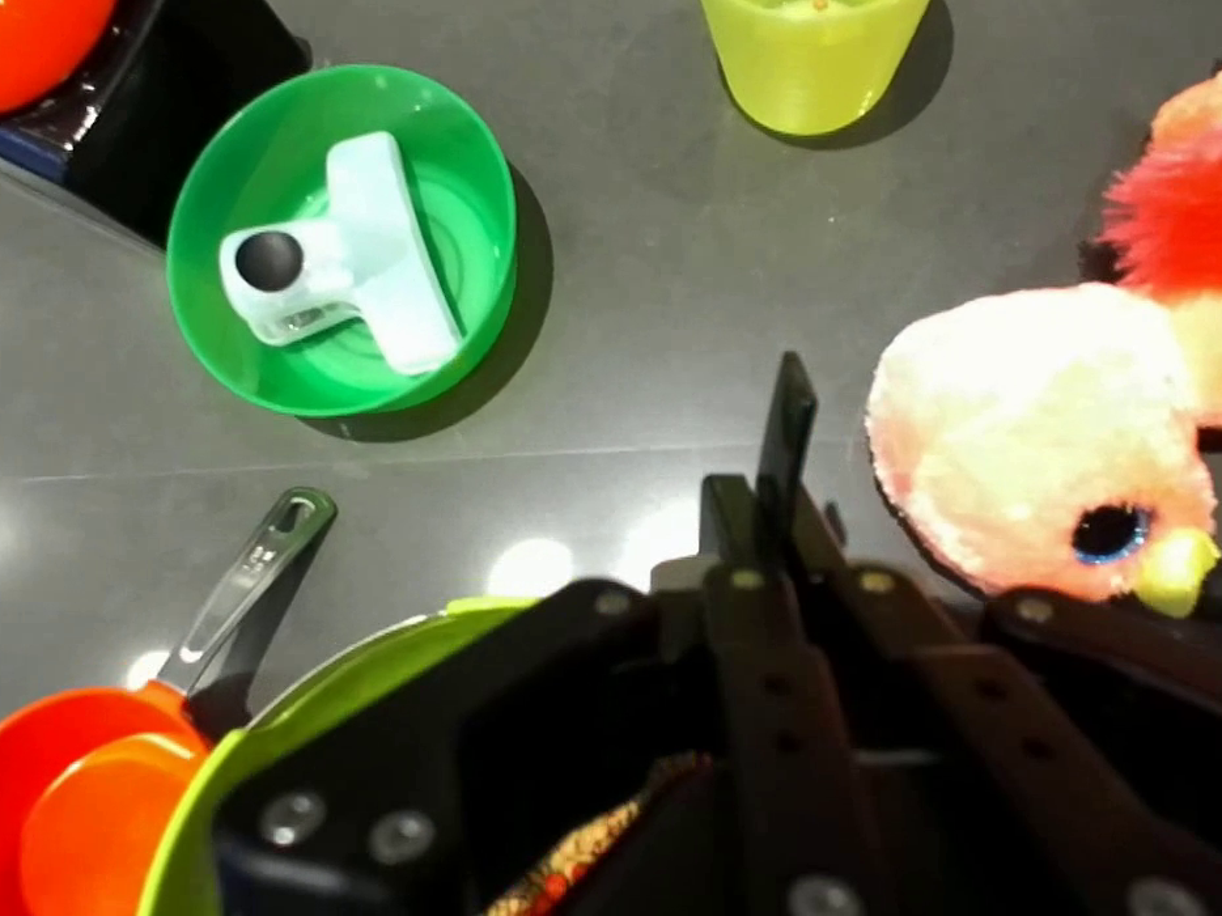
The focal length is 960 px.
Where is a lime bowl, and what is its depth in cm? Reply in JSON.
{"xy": [322, 377], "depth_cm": 35.1}
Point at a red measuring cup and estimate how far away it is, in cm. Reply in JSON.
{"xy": [60, 793], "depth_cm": 33.3}
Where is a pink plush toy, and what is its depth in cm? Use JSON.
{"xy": [1049, 390], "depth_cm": 23.8}
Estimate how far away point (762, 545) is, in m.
0.141
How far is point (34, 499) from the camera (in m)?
0.376
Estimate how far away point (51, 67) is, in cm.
29.4
